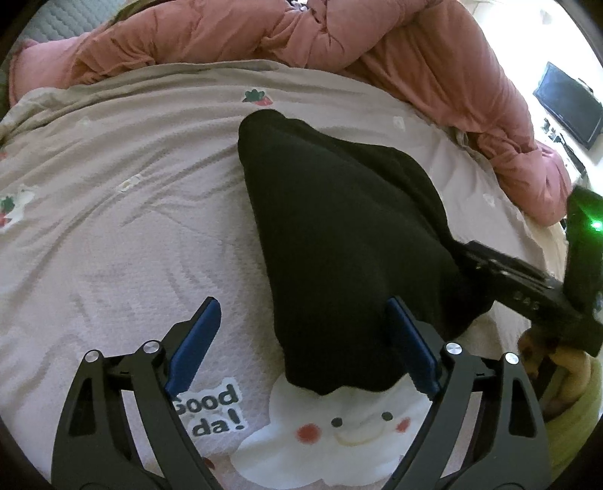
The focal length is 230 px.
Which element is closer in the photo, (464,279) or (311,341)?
(311,341)

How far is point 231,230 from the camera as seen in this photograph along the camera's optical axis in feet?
0.601

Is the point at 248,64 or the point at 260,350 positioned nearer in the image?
the point at 260,350

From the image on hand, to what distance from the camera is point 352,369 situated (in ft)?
0.338

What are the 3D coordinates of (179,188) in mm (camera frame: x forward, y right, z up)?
(198, -116, 51)

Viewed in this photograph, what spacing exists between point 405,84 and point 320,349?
59.4cm

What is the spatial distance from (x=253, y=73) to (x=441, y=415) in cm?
49.3

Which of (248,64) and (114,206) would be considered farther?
(248,64)

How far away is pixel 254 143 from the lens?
18.7cm

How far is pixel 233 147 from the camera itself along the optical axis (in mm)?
238

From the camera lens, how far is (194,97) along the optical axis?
0.941 feet

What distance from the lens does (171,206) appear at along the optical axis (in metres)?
0.185

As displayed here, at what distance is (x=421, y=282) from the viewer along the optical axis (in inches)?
4.87

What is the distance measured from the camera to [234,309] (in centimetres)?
14.5

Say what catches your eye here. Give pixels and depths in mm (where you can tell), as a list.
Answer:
- beige printed bed sheet [132, 226]: 163 mm
- dark screen [569, 106]
- black folded garment [339, 226]: 129 mm
- bunched pink duvet [415, 57]: 364 mm

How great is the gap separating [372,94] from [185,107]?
38.3 centimetres

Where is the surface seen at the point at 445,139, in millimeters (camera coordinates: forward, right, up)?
(440, 348, 243)

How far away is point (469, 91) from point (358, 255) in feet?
1.748
